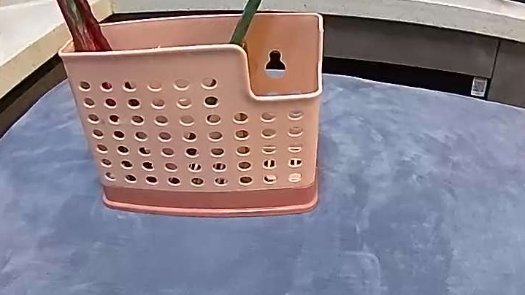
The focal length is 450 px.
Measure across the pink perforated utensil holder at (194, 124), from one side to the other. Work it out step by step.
Physical size ~ 16.0 cm
Opposite edges: (191, 15), (191, 215)
Size in pixels = 215 - 15 = 200 px
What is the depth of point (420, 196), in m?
0.380
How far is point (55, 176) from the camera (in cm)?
41.4
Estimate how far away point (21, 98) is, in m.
0.562
